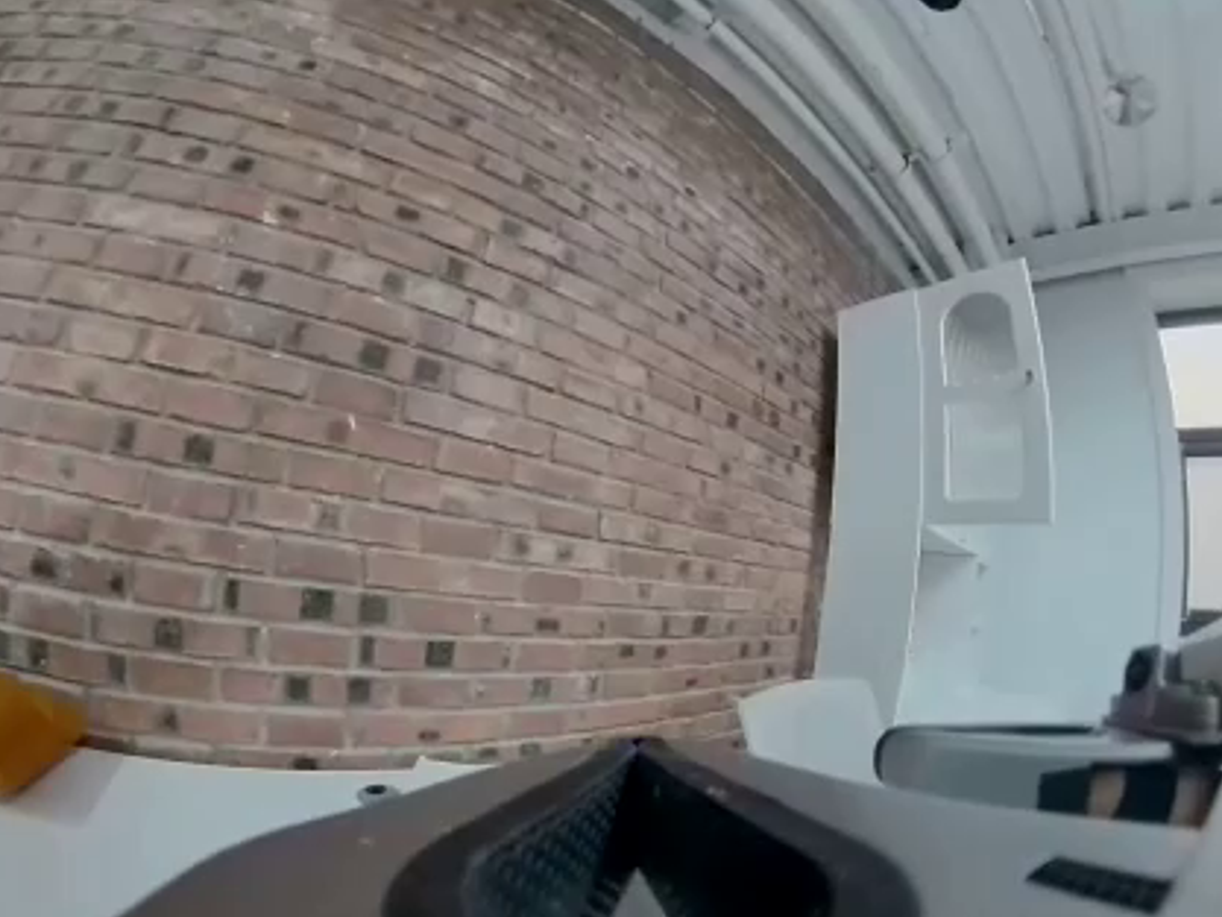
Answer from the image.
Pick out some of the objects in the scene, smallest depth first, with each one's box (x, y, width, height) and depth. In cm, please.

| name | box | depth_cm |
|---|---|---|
| white chair | [738, 680, 144, 105] | 78.5 |
| white cabinet | [818, 264, 237, 460] | 91.0 |

